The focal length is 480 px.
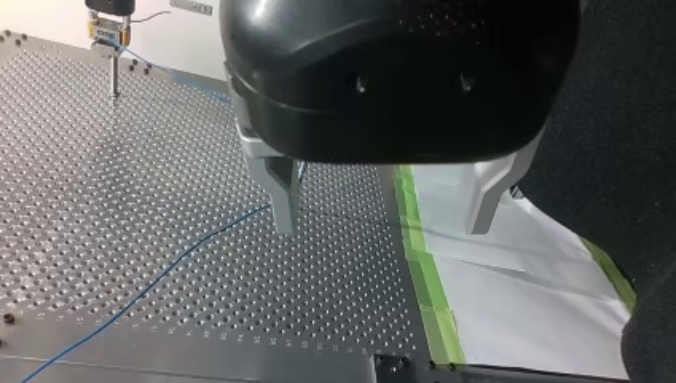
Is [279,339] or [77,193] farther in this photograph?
[77,193]

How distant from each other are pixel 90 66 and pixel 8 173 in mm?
362

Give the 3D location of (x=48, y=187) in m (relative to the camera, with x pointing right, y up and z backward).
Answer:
(-0.415, 0.027, -0.685)

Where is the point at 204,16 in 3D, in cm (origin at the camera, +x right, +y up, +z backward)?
(-40.2, 55.0, -141.0)

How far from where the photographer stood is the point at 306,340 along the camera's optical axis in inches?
24.10

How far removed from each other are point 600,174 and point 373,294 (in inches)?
21.44

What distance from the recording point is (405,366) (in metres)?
0.621

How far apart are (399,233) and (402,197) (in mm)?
113

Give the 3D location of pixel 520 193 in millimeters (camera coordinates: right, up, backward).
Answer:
(407, 29, -1117)

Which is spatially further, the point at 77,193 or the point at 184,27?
the point at 184,27

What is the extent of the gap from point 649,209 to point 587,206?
0.117 m

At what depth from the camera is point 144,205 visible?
2.339ft

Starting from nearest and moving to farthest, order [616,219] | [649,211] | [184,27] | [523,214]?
[649,211], [616,219], [523,214], [184,27]

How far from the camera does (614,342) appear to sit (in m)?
0.786

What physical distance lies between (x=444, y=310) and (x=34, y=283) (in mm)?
538

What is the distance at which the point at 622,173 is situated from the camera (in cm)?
90.6

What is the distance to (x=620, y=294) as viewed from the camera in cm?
89.6

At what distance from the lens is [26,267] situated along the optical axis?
0.577 m

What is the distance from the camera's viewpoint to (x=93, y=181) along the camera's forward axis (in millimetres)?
720

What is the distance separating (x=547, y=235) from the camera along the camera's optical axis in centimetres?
98.7

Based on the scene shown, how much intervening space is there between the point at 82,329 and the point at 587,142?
0.914 m

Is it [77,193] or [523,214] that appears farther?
[523,214]

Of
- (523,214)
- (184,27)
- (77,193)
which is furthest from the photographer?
(184,27)
